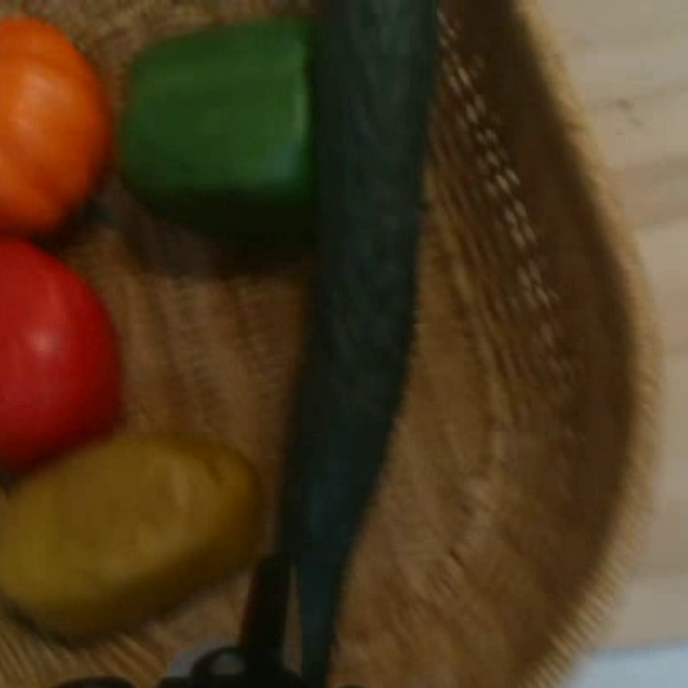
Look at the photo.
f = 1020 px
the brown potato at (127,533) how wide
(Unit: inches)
2.5 in
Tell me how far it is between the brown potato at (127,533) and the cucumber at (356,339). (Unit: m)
0.097 m
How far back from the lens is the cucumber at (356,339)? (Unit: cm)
31.7 cm
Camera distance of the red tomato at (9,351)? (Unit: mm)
330 mm
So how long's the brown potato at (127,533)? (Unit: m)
0.092 m
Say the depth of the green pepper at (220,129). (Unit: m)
0.335 m
